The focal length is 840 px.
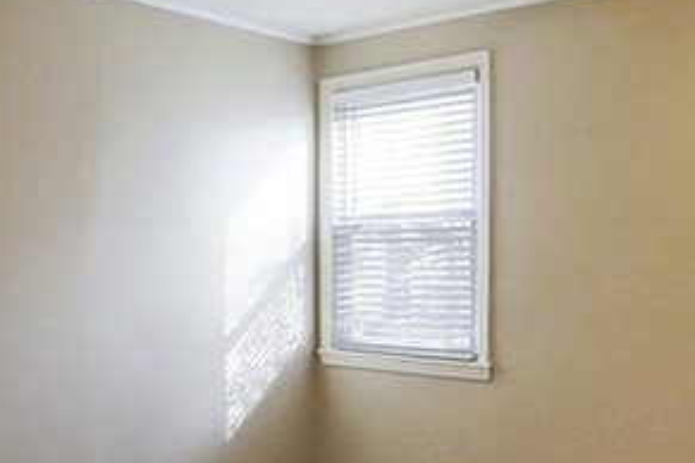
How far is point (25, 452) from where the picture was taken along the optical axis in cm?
333

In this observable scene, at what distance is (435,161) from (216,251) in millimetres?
1111

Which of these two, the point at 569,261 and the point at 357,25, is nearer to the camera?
the point at 569,261

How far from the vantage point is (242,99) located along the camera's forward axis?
413 centimetres

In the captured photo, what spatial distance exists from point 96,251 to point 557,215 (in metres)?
1.92

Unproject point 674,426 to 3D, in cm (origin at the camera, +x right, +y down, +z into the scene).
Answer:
(131, 78, 323)

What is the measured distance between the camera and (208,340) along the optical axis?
3.97 meters

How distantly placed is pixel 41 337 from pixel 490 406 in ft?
6.26

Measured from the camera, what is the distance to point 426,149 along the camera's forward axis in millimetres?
4042

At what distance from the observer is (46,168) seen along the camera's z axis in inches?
134

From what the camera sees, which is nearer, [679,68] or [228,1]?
[679,68]

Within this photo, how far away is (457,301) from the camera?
12.9 feet

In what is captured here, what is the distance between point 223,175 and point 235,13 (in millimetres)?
749

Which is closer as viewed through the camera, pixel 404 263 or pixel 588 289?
pixel 588 289

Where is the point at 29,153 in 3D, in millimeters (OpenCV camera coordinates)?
(-1188, -291, 3359)

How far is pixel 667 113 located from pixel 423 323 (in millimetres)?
1515

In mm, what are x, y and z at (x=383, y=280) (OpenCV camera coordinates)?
(189, 246, 4212)

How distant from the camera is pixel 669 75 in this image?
10.7 feet

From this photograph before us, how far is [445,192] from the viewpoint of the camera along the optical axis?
156 inches

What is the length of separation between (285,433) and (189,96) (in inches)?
68.1

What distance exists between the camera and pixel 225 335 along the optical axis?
4042 millimetres
